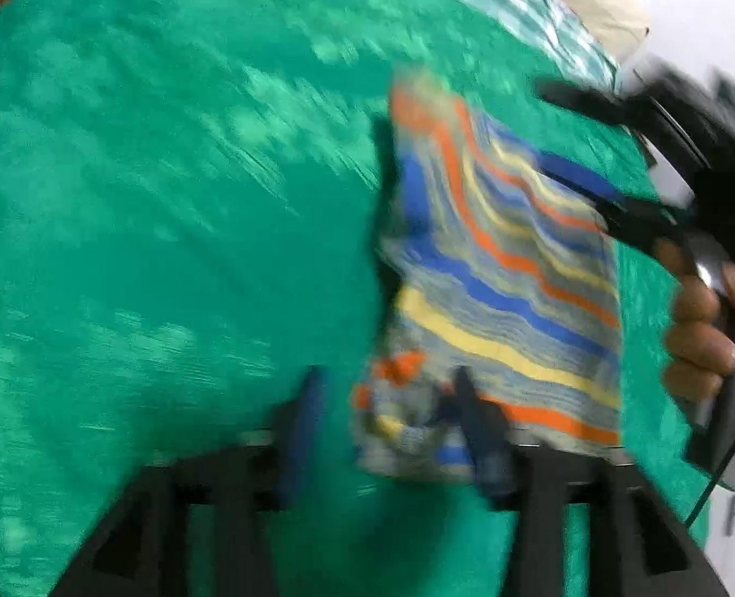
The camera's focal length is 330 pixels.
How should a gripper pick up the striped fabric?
Pinch a raised fold or edge of the fabric gently and lift it slowly, without catching the green cloth underneath.
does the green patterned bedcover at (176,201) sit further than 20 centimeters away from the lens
no
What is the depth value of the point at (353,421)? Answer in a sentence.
It's about 14.1 centimeters away.
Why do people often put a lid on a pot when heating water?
A lid traps heat and steam, so the water boils sooner.
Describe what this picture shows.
A striped piece of fabric lies loosely folded on a green patterned cloth, with dark gripper jaws at the bottom and a hand holding a black device on the right.
